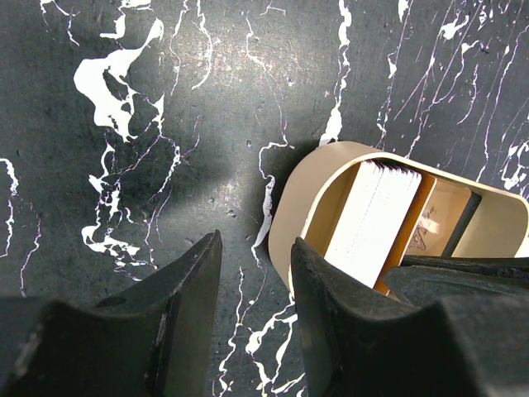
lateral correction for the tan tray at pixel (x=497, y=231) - right
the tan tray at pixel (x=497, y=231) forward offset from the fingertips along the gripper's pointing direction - 6 cm
